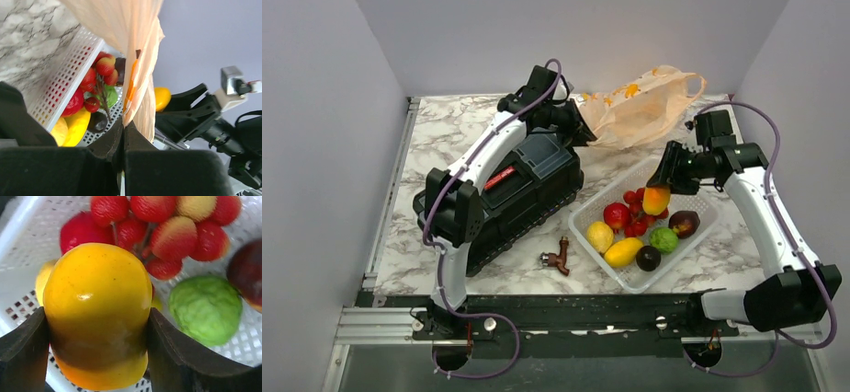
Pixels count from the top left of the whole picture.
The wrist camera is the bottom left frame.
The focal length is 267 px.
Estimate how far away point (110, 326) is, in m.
0.123
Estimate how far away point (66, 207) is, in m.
0.286
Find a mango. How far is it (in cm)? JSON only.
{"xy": [95, 303], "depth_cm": 12.0}
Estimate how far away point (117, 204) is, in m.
0.237
